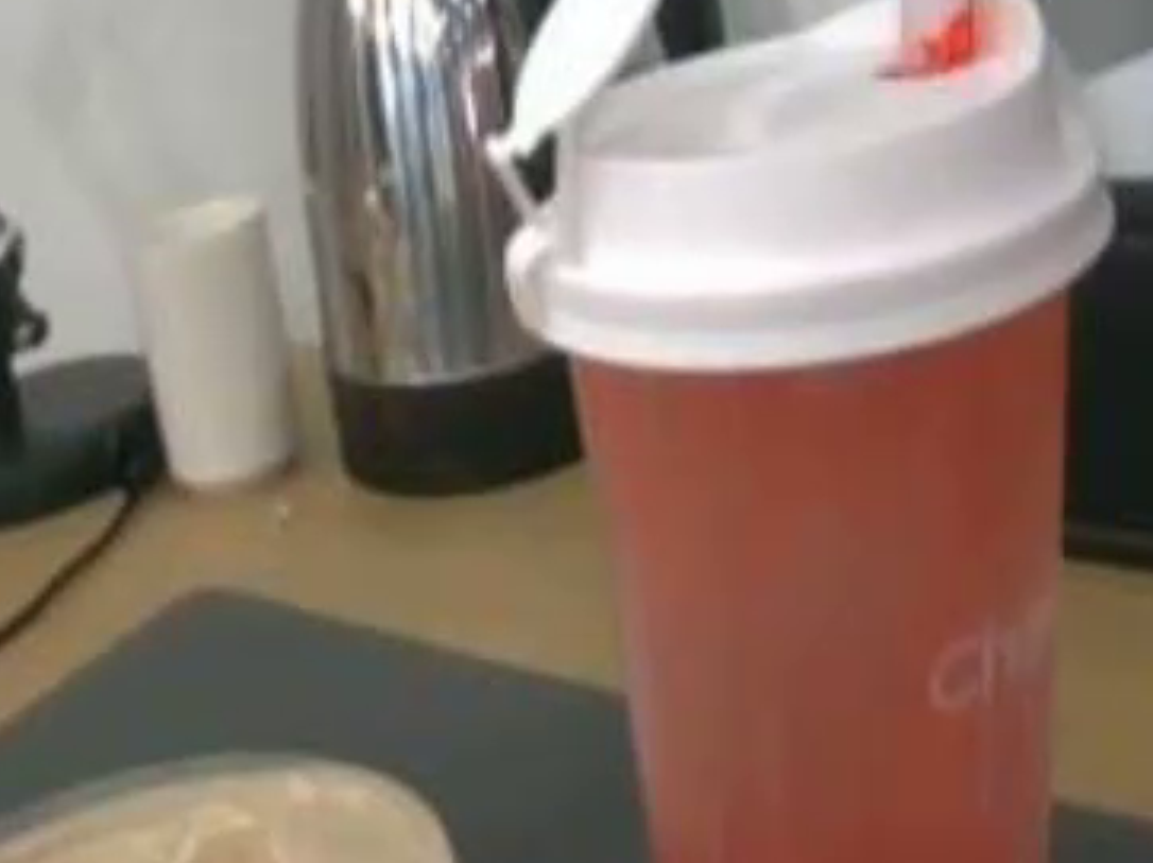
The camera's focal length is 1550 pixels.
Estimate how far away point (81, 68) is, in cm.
105.6
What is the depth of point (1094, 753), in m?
0.453
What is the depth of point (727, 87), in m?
0.244
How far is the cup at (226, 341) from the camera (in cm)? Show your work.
Physical size ≈ 6.8 cm
Endpoints: (146, 355), (284, 332)
Size in pixels = √((284 − 146)² + (355 − 332)²) = 140 px
Depth = focal length × physical size ÷ size in pixels = 1550 × 6.8 ÷ 140 = 75.3 cm
